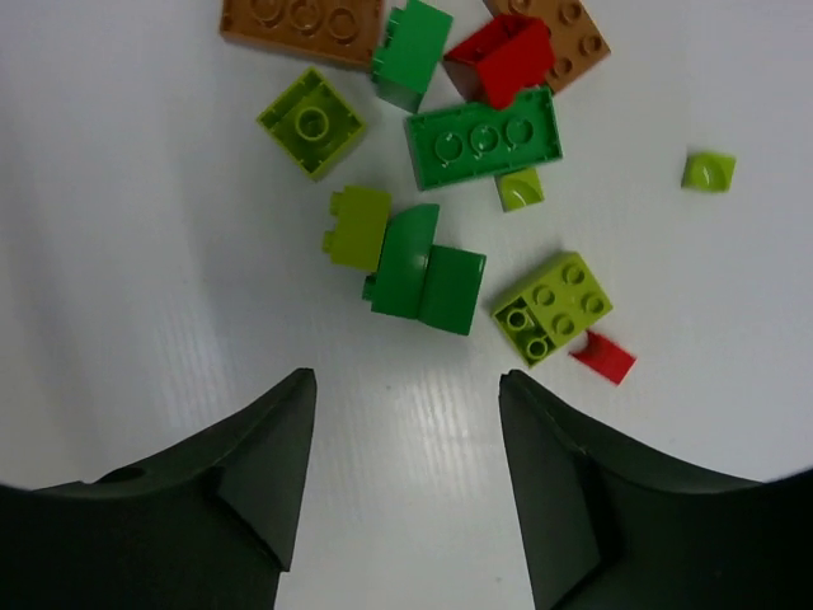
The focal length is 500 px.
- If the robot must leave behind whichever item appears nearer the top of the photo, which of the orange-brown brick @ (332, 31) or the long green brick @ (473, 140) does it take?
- the long green brick
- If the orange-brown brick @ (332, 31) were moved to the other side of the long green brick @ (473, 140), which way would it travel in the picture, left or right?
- right
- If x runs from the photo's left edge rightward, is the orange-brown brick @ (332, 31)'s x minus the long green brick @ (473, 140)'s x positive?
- no
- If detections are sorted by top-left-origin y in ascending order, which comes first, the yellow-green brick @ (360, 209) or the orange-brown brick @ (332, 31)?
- the orange-brown brick
